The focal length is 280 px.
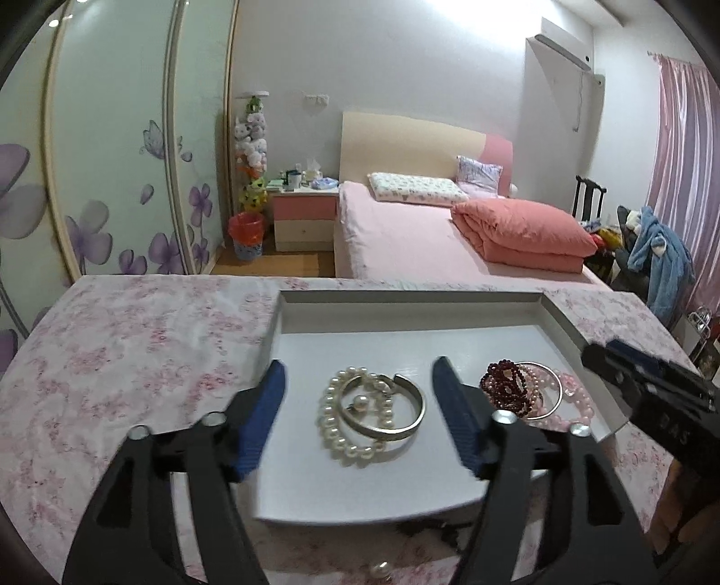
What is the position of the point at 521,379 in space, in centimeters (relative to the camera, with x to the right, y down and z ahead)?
(14.5, 7.7, 20.9)

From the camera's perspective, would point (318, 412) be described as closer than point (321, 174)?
Yes

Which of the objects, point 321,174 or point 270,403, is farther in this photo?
point 321,174

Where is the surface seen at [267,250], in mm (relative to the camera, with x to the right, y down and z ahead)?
(-676, -307, 1958)

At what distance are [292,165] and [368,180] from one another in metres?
0.589

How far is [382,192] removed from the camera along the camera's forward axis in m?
1.647

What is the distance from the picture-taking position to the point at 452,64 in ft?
5.044

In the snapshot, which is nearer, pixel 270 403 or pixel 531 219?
pixel 270 403

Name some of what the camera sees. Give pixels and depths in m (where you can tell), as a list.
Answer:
- loose pearl (382,569)
- pearl bracelet (331,421)
- dark red bead bracelet (503,386)
- white tray (405,297): 0.283 m
- silver bangle (407,416)
- bed (405,243): 1.202 m

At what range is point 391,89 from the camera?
1.659 metres

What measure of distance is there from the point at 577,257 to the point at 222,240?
7.595 feet

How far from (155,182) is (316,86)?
4.393 ft

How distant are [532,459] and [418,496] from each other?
0.125 m

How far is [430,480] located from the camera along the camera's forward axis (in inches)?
5.94

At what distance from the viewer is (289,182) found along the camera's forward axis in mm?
1791

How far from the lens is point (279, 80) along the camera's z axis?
60.28 inches

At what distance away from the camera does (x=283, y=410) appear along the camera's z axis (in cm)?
19.1

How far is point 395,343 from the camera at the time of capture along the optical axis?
0.861 ft
